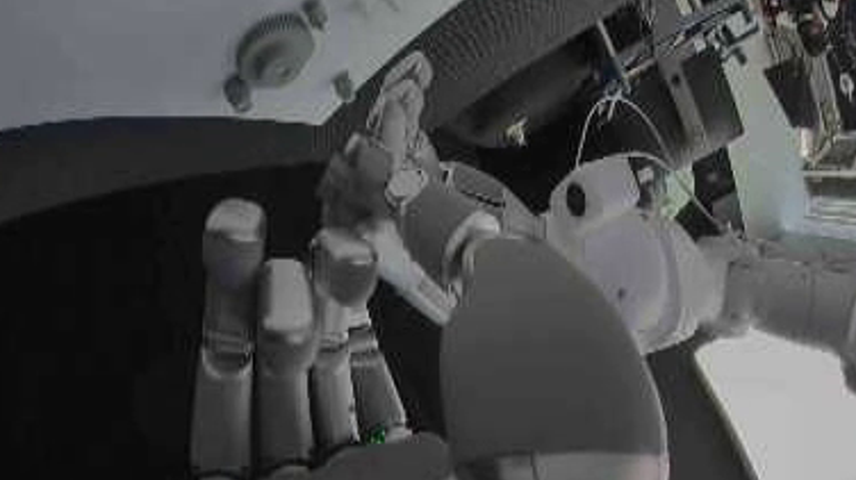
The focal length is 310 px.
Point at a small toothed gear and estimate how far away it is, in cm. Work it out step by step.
Pixel: (274, 51)
Endpoints: (276, 17), (276, 85)
Size in pixels = 85 − 17 = 68 px
Real size ≈ 4.2 cm
Distance = focal length × real size / size in pixels = 310 × 4.2 / 68 = 19.1 cm
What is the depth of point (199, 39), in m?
0.150
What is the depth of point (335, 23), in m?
0.219
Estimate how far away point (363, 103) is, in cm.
39.1
